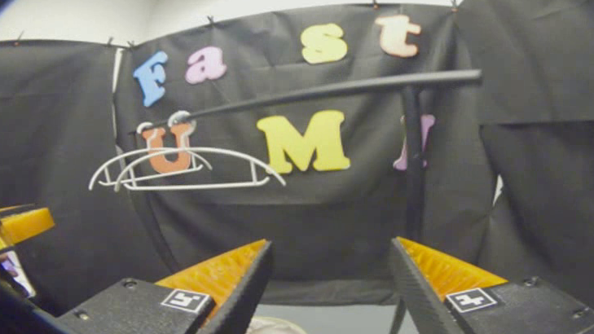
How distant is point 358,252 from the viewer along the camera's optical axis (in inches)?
40.49

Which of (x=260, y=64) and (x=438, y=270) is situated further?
(x=260, y=64)

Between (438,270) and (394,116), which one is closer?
(438,270)

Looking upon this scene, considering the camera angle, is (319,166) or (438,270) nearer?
(438,270)

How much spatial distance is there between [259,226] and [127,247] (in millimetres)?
613

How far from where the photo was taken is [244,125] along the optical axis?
3.168 feet

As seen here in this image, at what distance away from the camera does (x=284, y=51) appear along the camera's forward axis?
91.6 cm

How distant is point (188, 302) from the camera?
0.248 ft

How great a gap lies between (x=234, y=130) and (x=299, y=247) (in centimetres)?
58.2

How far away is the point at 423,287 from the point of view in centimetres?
8.8

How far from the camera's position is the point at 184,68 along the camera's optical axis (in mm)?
909

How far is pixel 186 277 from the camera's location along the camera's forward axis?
0.103 metres

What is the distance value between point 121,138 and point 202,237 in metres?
0.564

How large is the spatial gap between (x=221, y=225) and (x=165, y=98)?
23.95 inches

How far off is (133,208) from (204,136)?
0.463m

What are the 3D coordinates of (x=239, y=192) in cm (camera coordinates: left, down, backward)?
(22.1, 11.2, -98.0)

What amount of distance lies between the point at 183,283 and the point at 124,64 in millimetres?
1182

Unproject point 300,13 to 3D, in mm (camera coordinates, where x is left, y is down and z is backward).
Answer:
(8, -699, -878)

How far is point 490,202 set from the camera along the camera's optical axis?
83.3cm

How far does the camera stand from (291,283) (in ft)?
3.402

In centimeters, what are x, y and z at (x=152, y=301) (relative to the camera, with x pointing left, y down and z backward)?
(5.5, 5.5, -7.3)
